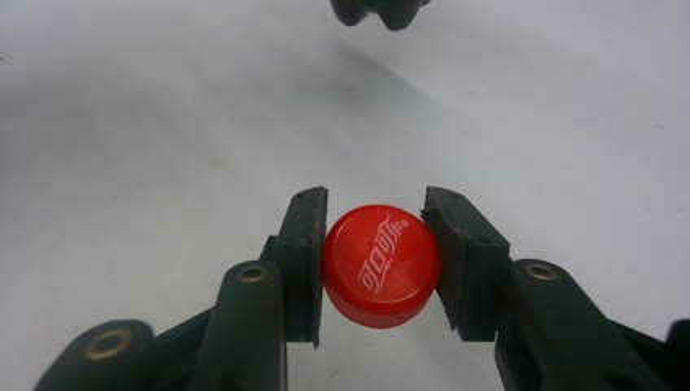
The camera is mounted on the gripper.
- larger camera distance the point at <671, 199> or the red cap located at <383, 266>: point at <671, 199>
